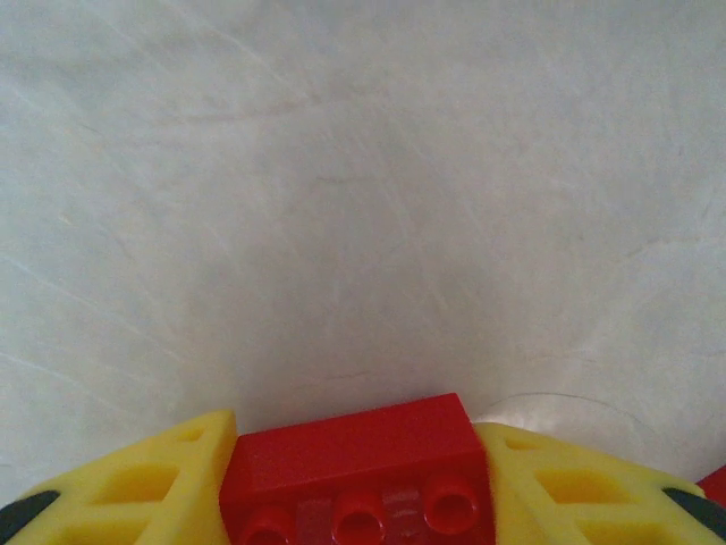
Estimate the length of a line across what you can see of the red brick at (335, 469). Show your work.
True span ≈ 4.0 cm
Opposite edges: (228, 469), (488, 469)
Apparent span = 488 − 228 = 260 px
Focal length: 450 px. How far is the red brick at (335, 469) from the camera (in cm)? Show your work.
Distance from the camera = focal length × true span ÷ apparent span = 450 × 4.0 ÷ 260 = 6.9 cm
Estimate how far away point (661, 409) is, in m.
0.10
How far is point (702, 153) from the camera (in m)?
0.09
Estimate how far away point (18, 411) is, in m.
0.10
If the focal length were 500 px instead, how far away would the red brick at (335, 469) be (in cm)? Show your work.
Distance from the camera = focal length × true span ÷ apparent span = 500 × 4.0 ÷ 260 = 7.7 cm
